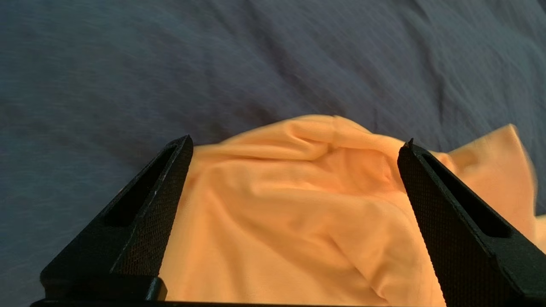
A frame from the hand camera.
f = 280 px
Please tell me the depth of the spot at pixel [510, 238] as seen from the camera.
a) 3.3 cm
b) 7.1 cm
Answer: b)
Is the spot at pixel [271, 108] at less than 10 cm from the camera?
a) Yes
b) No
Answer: b)
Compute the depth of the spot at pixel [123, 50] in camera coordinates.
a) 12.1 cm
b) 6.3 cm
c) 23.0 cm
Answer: a)
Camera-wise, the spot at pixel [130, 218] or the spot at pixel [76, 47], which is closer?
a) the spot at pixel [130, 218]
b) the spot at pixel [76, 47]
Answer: a)
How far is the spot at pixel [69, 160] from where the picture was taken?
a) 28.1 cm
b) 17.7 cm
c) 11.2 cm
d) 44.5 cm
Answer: c)
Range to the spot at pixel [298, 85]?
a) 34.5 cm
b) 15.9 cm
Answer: b)
